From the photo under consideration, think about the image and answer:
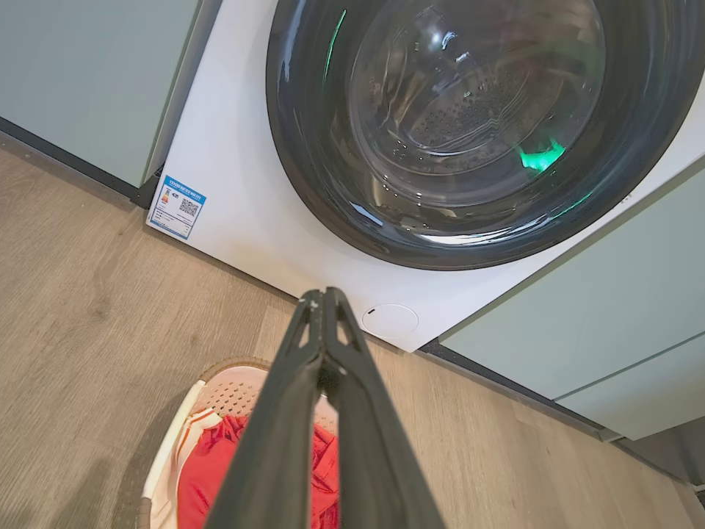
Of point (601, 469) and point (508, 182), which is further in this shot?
point (601, 469)

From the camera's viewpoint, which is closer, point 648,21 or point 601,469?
point 648,21

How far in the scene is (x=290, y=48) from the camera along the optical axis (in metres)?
0.387

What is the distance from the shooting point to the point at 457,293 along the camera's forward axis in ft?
2.234

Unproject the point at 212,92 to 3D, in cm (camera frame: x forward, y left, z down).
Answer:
(44.6, 18.1, -22.3)

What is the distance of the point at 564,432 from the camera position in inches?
42.57

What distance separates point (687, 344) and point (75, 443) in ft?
3.792

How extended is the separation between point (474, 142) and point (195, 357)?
524mm

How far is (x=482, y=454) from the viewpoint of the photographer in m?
0.821

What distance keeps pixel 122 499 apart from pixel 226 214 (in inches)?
15.95

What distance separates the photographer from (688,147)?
18.72 inches

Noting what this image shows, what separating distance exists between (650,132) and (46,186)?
2.934 ft

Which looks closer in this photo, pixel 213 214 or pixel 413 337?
pixel 213 214

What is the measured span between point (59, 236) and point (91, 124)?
0.187m

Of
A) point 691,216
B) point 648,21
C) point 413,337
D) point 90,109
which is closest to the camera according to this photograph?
point 648,21

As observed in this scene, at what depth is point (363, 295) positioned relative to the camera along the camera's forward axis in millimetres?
698

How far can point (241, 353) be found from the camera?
0.603 meters

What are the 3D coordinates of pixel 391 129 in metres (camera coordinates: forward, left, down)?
(0.492, -0.054, -0.186)

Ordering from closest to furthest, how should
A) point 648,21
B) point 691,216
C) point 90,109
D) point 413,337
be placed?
point 648,21 → point 90,109 → point 691,216 → point 413,337

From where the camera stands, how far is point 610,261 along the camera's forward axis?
635 millimetres

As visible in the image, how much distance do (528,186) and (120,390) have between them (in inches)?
24.59

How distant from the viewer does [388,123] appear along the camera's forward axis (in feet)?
1.592

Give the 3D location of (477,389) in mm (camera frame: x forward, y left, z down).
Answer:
(966, -327, 327)
